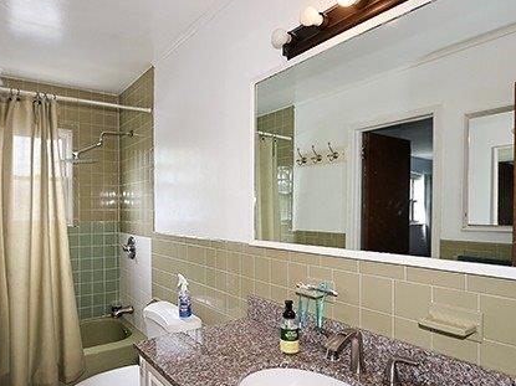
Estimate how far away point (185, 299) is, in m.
1.757
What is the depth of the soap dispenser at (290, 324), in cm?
116.5
